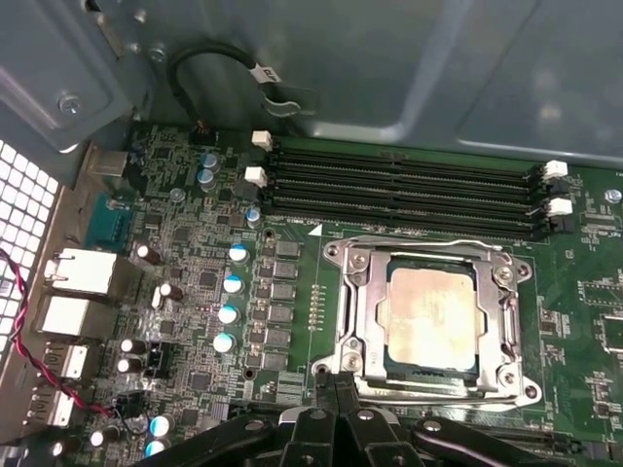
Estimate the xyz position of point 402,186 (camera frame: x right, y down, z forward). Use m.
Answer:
(0.047, -0.026, 0.197)

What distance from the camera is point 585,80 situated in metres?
0.154

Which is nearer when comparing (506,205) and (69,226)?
(69,226)

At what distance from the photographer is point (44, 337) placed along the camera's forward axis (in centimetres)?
15.5

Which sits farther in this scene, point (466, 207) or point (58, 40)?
point (466, 207)

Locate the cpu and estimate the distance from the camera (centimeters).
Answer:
(428, 319), 17.3 centimeters

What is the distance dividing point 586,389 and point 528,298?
0.046 m

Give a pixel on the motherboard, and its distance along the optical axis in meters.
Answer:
(196, 282), 0.184 meters

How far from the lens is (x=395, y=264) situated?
18.5cm

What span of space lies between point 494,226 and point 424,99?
0.072m

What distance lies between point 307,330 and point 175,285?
66 mm

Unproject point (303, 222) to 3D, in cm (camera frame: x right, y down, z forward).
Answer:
(-0.3, -0.8, 19.5)

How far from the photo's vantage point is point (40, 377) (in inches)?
6.12

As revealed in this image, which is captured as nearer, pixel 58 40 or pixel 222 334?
pixel 58 40

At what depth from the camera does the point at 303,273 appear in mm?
186

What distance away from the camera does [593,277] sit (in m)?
0.189

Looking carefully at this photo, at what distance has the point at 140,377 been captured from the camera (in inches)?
6.67

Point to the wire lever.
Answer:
(419,244)

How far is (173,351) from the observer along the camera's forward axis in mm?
174

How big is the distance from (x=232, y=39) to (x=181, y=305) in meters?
0.118
